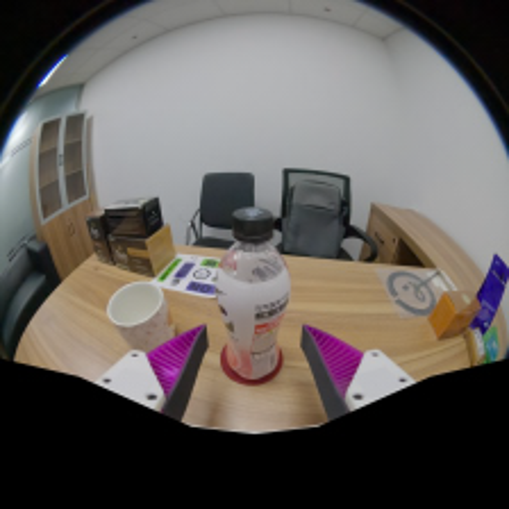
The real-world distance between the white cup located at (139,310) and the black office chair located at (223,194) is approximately one thousand one hundred thirty-seven millimetres.
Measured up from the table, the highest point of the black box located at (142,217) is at one hundred seventy-two millimetres.
